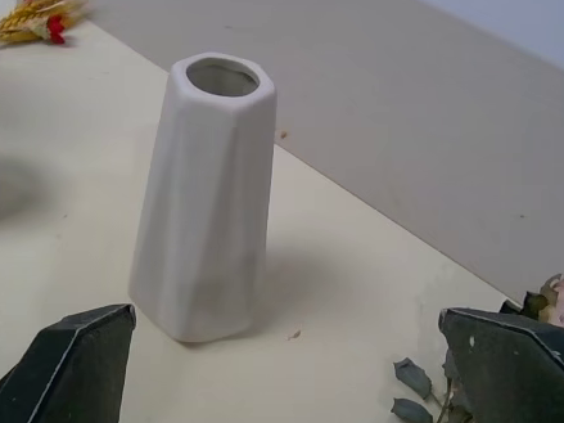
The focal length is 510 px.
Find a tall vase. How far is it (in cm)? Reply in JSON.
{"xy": [204, 199], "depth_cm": 21.9}
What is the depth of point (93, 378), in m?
0.078
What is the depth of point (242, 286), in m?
0.259
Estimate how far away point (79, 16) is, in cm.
49.4
